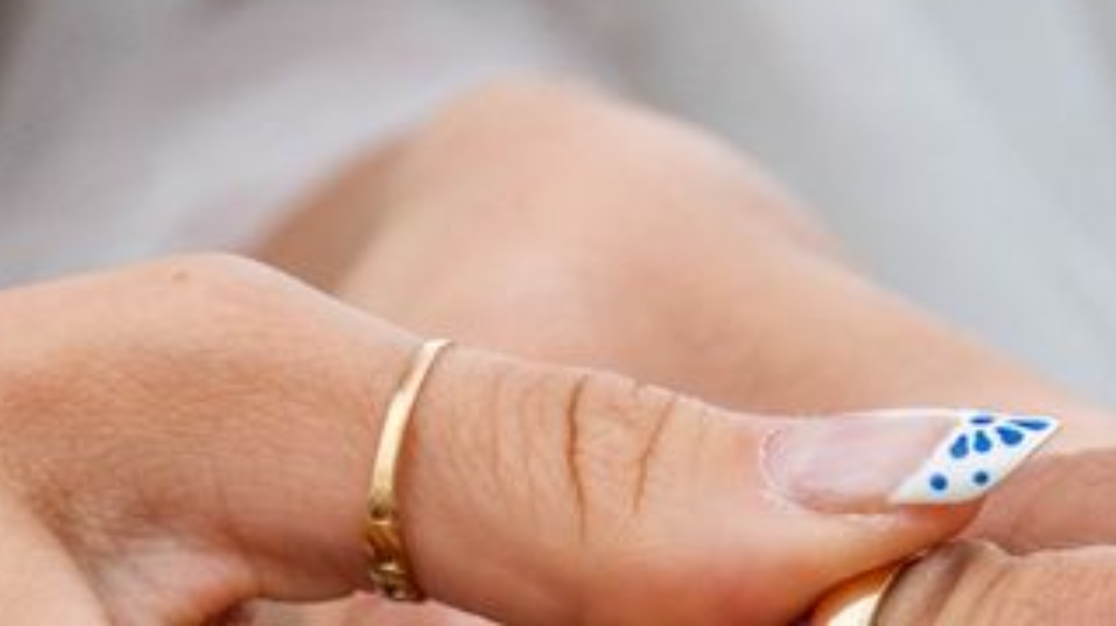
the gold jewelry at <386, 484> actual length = 1.9 cm
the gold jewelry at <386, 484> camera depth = 41.3 cm
